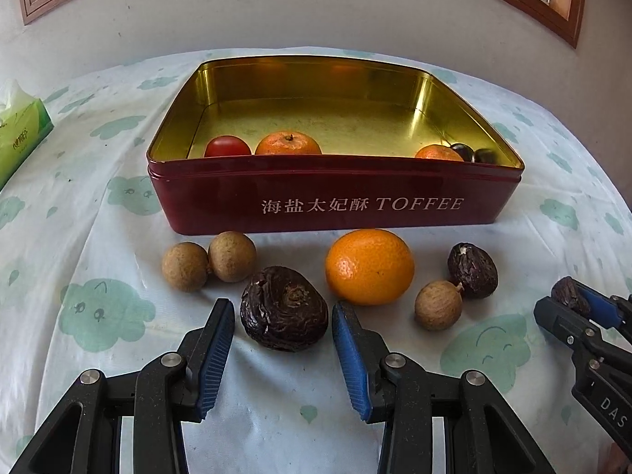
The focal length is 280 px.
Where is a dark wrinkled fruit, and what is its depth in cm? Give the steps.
Location: (284, 312)
Endpoints: (244, 291), (325, 330)
Size in the image = √((325 − 244)² + (330 − 291)²) = 90 px
True size ≈ 3.6 cm
Depth = focal length × true size / size in the image = 280 × 3.6 / 90 = 11.2 cm
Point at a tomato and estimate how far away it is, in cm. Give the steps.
Location: (225, 145)
Endpoints: (206, 146), (247, 144)
Size in the image = √((247 − 206)² + (146 − 144)²) = 41 px
True size ≈ 2.6 cm
Depth = focal length × true size / size in the image = 280 × 2.6 / 41 = 17.8 cm
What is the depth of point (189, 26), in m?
0.467
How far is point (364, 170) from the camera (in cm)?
12.8
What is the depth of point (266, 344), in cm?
10.4
